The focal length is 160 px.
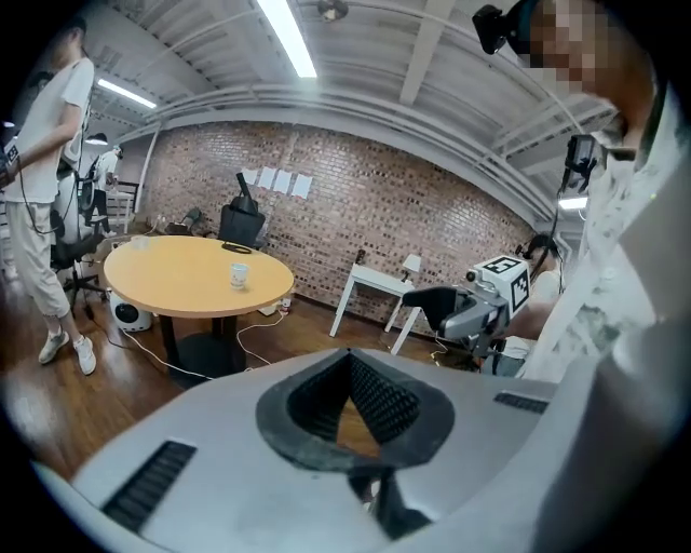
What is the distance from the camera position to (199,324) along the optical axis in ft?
3.695

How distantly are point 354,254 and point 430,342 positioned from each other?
170.5 cm

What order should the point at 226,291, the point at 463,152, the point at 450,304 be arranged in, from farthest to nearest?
the point at 463,152 → the point at 226,291 → the point at 450,304

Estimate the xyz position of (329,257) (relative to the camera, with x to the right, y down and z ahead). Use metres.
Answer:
(-0.218, -0.215, 2.087)

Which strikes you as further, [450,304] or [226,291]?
[226,291]

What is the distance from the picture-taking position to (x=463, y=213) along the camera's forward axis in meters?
1.820

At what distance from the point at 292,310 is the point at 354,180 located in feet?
5.850

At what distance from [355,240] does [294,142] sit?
1.591 m

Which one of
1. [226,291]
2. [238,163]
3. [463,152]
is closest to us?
[226,291]

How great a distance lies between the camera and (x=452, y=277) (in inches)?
79.13

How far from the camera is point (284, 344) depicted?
55.07 inches

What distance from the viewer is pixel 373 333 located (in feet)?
6.642

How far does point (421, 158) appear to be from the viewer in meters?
1.725

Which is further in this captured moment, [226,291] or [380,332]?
[380,332]

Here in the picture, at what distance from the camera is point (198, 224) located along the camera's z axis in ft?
6.867

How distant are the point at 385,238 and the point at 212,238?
8.620ft

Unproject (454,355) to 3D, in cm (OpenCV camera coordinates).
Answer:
(154.5, 118.1, 196.0)

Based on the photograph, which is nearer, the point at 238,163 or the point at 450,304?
the point at 450,304

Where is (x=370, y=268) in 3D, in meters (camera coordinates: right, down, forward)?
(0.310, -0.074, 2.074)

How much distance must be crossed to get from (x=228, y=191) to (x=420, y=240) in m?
2.810

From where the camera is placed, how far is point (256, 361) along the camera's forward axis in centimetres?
112.1

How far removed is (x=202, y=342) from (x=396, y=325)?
2.195m

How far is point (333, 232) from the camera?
2.016 meters
